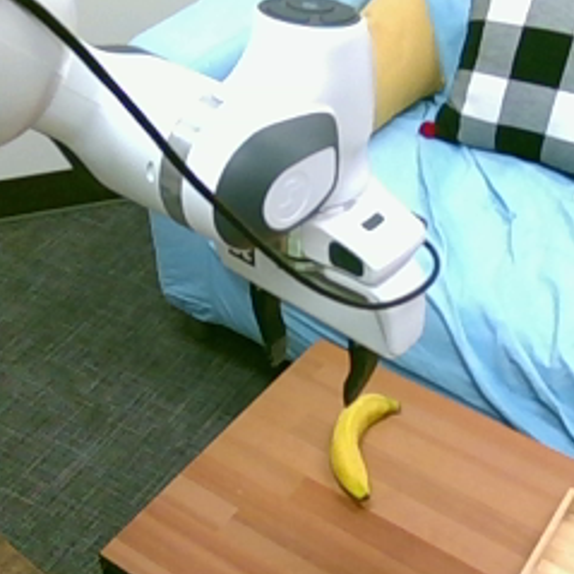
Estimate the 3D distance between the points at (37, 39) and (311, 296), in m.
0.422
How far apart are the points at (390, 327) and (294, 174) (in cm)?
17.9
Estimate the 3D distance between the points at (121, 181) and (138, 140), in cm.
4.1
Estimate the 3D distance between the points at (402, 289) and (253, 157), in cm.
18.4
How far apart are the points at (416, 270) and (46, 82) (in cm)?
38.1
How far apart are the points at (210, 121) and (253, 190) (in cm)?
5.3
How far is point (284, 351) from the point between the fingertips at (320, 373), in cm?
4.2
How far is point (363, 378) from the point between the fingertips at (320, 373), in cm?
5.8
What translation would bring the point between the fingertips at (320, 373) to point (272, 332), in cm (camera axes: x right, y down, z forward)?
-4.4, -3.7, -0.7
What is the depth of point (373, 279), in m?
0.726
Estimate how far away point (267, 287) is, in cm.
85.2
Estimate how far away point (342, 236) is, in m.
0.713
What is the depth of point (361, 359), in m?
0.821
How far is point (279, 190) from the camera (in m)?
0.612
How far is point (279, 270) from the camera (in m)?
0.813
